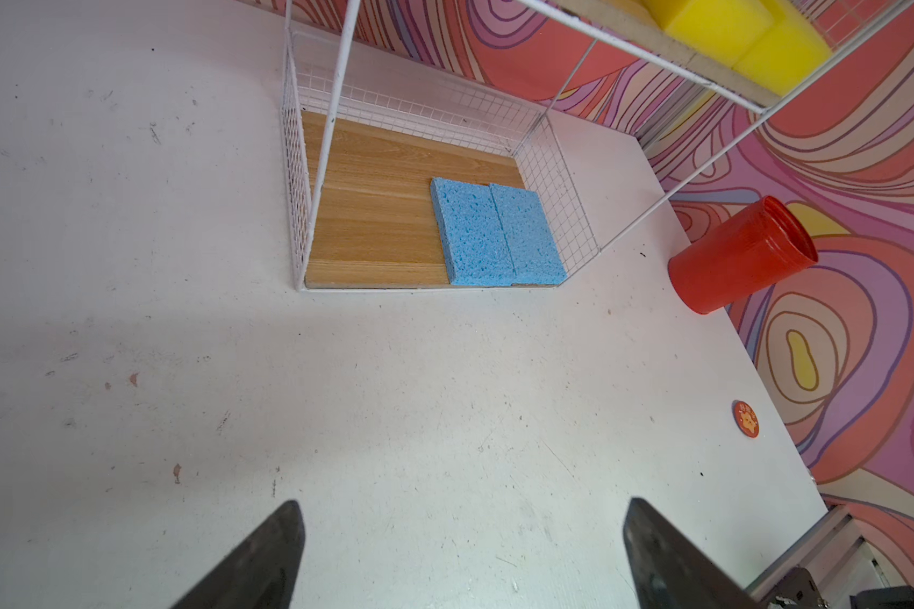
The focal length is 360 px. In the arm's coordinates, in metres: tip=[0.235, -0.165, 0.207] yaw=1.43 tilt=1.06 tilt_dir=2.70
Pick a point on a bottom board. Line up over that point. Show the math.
Bottom board: pixel (376, 234)
Spot straight below the gripper: (323, 536)
Offset right in the image ≈ 0.004 m
Offset up in the image ≈ 0.238 m
Image right, in the arm's axes = (cos(yaw), sin(yaw)) = (cos(1.43), sin(1.43)) = (0.140, 0.990)
Image up, in the arm's axes = (-sin(yaw), cos(yaw)) = (-0.990, 0.140)
Move = offset right * image right + offset up * image up = 0.004 * (0.140, 0.990) + 0.238 * (-0.990, 0.140) = (-0.235, 0.037) m
Goal = tip + move = (0.235, -0.165) + (-0.235, 0.037) = (0.000, -0.128) m
Length of the move = sqrt((-0.235)^2 + 0.037^2) = 0.238 m
Already lined up (within 0.02 m)? 0.238 >= 0.02, so no
